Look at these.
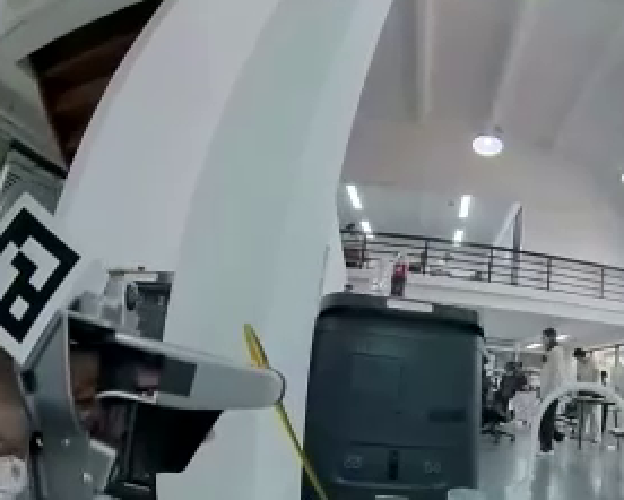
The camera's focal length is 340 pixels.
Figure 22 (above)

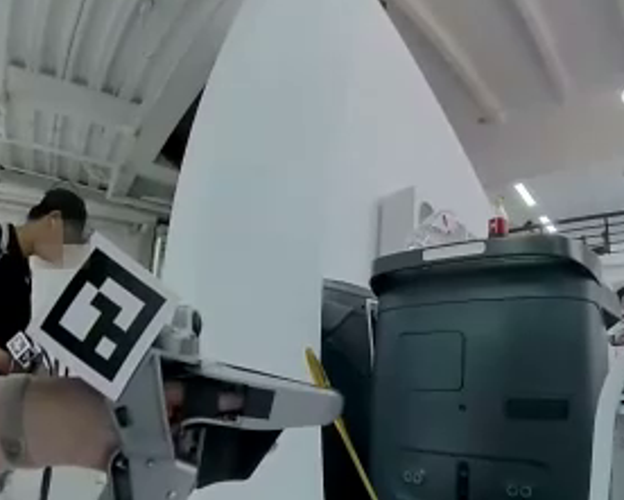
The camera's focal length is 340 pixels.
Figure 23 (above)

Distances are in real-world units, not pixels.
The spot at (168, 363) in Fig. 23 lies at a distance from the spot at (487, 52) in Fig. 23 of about 590 cm.
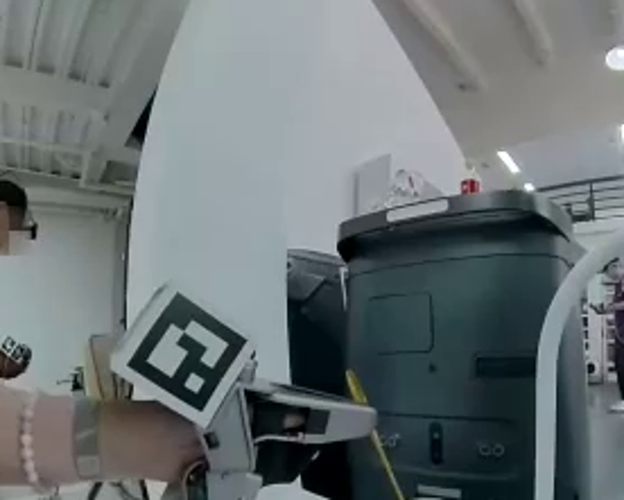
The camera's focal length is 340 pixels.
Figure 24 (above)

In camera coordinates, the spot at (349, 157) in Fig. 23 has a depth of 214 cm.
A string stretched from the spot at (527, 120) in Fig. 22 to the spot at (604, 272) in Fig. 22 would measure 305 cm.
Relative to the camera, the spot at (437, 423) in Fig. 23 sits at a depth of 58 cm.
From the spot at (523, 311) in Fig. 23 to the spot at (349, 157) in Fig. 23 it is 174 cm.
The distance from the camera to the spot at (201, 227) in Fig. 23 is 58 cm.
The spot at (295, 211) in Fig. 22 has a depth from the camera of 71 cm.
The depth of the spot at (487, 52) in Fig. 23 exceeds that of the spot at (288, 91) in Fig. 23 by 388 cm.
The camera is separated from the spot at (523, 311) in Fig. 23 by 53 cm.
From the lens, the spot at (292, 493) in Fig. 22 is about 66 cm away.
